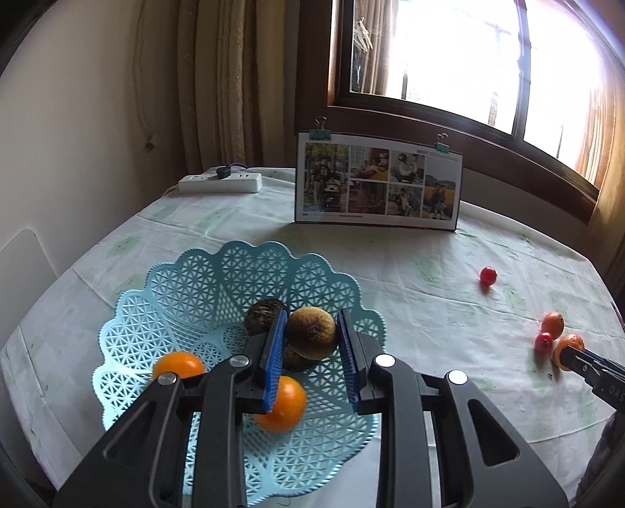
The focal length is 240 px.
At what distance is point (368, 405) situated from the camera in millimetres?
62

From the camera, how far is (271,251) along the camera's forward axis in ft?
0.743

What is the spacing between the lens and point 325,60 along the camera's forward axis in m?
0.590

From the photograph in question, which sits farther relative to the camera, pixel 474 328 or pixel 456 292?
pixel 456 292

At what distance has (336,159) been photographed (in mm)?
344

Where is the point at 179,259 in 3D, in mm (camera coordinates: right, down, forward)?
(-124, 4, 204)

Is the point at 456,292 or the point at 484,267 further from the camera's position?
the point at 484,267

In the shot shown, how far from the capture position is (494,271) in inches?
10.41

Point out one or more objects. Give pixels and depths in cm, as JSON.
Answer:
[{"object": "brown kiwi", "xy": [311, 332], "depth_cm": 11.0}, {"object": "blue basket", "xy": [188, 289], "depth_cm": 20.9}]

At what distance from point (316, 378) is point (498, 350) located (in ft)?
0.667

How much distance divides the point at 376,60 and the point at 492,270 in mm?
926

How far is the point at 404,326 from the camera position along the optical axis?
222 mm

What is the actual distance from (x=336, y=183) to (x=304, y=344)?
0.294 meters

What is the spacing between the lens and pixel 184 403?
0.198 ft

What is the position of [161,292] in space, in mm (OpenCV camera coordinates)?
(-138, 34, 191)

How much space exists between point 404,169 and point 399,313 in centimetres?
23.9

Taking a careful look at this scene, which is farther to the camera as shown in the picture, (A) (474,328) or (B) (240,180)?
(B) (240,180)

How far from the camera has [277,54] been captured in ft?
1.794
